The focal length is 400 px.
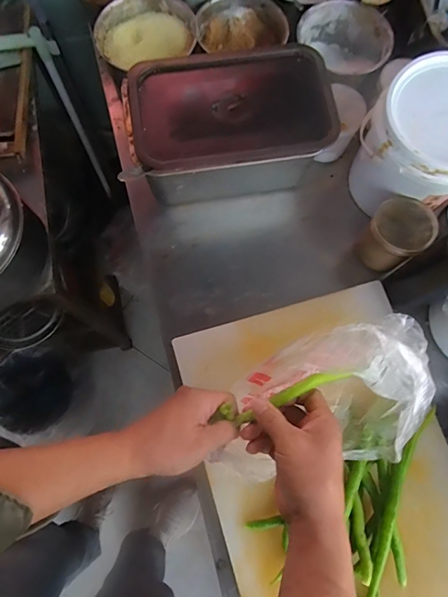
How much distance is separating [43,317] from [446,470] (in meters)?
0.863

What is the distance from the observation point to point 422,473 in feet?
1.805

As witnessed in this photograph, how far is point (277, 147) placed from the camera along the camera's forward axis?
1.772ft

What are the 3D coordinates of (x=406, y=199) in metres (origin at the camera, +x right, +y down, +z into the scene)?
(0.249, -0.136, 0.551)

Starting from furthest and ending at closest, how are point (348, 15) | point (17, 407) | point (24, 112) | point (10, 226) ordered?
point (17, 407)
point (24, 112)
point (348, 15)
point (10, 226)

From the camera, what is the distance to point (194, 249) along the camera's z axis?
24.79 inches

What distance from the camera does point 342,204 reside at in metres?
0.661

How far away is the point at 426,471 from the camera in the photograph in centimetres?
55.0

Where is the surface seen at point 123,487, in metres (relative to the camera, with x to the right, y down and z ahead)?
(-0.304, 0.570, 1.211)

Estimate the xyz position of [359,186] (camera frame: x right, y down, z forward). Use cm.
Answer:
(22.0, -18.3, 65.6)

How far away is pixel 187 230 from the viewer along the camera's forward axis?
63.5 cm

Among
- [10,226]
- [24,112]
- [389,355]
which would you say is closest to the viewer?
[389,355]

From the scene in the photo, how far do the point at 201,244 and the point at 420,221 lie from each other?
0.317 m

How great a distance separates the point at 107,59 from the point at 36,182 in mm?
267

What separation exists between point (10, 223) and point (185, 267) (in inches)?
10.39

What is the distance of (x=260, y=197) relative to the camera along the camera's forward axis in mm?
632

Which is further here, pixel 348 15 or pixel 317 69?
pixel 348 15

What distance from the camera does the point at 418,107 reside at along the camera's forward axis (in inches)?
19.97

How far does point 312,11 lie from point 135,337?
1020mm

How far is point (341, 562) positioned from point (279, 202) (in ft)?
1.561

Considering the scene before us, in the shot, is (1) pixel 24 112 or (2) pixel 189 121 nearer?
(2) pixel 189 121

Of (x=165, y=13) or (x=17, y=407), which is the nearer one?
(x=165, y=13)

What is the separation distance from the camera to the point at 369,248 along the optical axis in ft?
1.967
